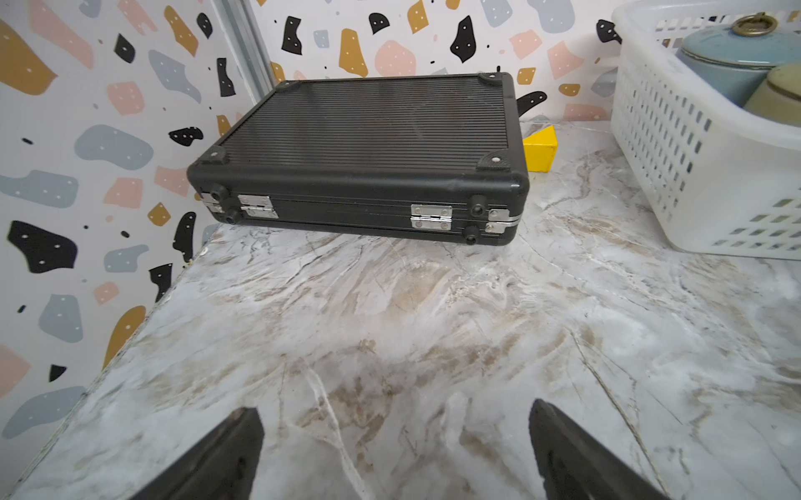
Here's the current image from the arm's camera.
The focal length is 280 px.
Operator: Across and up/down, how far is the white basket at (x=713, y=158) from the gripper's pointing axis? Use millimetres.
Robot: Right by 193 millimetres / up by 62 millimetres.
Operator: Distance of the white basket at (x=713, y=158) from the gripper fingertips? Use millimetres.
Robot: Around 233 millimetres.
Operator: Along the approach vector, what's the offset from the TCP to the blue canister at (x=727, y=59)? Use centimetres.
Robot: Around 19.3 centimetres.
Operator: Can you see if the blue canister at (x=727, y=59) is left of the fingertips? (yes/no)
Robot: No.
